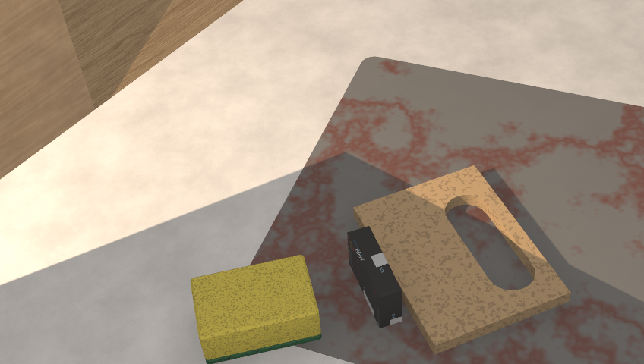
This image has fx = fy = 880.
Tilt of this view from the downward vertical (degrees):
44
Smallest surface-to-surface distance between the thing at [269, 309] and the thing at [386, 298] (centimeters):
4.1
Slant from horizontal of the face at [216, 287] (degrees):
0
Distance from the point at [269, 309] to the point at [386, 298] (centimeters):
9.4
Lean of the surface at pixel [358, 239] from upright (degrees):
90
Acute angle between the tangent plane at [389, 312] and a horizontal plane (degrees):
90
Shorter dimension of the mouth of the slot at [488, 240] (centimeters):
4.1
